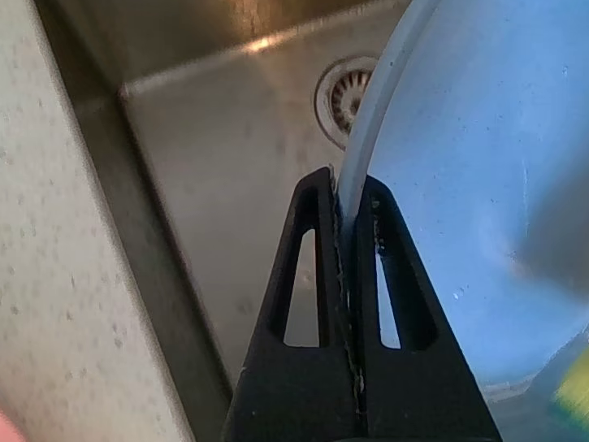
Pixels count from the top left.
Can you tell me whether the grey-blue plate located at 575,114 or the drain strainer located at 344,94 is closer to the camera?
The grey-blue plate sits closer.
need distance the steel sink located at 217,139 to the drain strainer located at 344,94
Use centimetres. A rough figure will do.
The distance is about 14 centimeters.
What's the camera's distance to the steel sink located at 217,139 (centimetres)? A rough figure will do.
Roughly 52 centimeters.
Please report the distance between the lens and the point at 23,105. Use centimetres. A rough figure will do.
Its depth is about 29 centimeters.
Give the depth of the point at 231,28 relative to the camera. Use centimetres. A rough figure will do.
Somewhere near 51 centimeters.
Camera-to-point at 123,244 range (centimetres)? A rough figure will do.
It's roughly 28 centimeters from the lens.
